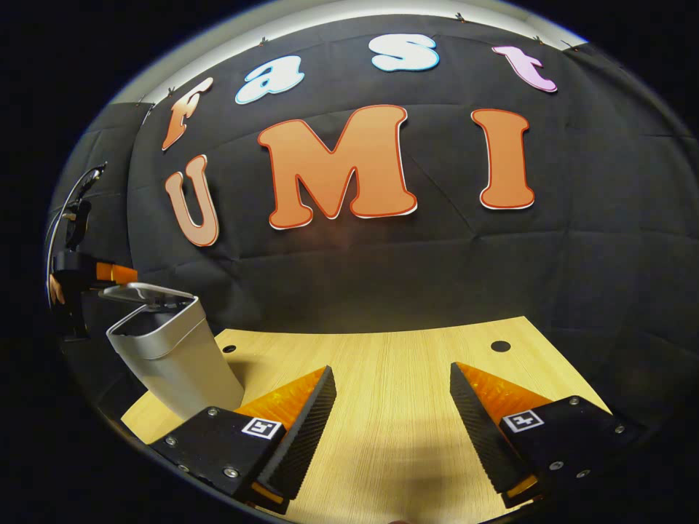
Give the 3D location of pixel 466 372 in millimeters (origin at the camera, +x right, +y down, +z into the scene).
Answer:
(68, 76, 112)

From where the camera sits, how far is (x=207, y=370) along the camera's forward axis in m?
0.349

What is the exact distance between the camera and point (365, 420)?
0.345 meters

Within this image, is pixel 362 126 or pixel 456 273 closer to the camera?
pixel 362 126

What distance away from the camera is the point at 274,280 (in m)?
0.649

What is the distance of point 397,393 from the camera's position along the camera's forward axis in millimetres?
408

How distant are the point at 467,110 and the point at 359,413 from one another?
80.7 cm

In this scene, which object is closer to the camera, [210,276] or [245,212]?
[245,212]

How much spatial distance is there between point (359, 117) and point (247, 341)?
2.655 feet

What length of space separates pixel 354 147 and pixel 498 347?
666 millimetres

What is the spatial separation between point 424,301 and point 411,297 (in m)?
0.038

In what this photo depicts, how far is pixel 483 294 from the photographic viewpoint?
556mm

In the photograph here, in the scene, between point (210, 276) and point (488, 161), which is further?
point (210, 276)

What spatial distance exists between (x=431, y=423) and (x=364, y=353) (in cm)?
29.2

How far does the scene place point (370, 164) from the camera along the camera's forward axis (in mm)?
488

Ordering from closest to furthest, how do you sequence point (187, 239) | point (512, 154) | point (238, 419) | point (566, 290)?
point (238, 419) → point (512, 154) → point (566, 290) → point (187, 239)

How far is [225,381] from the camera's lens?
1.275 feet

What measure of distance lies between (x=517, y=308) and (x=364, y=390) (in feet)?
1.686

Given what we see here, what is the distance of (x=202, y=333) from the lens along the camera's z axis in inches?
14.83

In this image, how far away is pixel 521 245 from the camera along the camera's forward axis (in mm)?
486

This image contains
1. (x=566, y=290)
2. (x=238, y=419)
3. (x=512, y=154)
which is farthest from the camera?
(x=566, y=290)

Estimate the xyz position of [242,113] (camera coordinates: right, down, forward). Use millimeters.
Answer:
(-340, -497, 500)

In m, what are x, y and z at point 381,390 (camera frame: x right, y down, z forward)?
(0.060, 0.311, 0.425)
